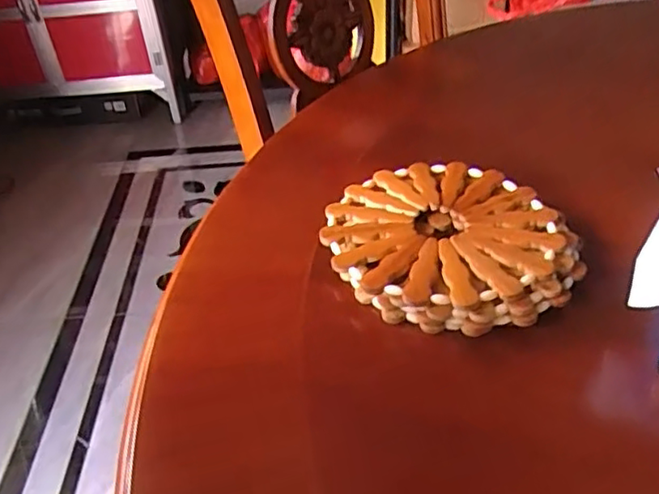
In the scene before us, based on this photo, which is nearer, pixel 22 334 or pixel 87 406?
pixel 87 406

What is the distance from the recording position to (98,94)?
2.000 metres

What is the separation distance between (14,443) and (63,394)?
0.127m

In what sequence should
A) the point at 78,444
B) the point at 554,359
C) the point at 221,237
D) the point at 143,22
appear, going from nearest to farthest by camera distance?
the point at 554,359, the point at 221,237, the point at 78,444, the point at 143,22

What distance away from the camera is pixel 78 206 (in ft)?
6.428

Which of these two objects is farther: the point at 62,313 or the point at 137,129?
the point at 137,129

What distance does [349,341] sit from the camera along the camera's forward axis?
433mm

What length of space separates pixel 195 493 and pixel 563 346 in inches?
9.57

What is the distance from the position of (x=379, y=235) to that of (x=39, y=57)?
5.979ft

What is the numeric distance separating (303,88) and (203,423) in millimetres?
593

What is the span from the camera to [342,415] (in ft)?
1.258

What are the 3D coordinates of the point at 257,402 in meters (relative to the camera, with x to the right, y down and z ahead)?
(-0.046, 0.099, 0.395)

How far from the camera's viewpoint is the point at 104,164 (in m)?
2.128

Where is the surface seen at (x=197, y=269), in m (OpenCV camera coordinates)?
(-0.102, 0.017, 0.481)

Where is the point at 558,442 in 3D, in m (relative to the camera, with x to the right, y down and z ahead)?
(0.131, 0.112, 0.353)

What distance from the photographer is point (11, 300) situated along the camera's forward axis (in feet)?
5.091

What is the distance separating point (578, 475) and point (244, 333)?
230 millimetres

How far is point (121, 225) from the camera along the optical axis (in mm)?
1967

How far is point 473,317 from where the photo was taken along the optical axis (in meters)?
0.397

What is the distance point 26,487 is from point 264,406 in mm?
1032

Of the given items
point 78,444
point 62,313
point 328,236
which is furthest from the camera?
point 62,313

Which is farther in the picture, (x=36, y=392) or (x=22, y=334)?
(x=22, y=334)

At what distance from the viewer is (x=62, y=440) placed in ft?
4.071
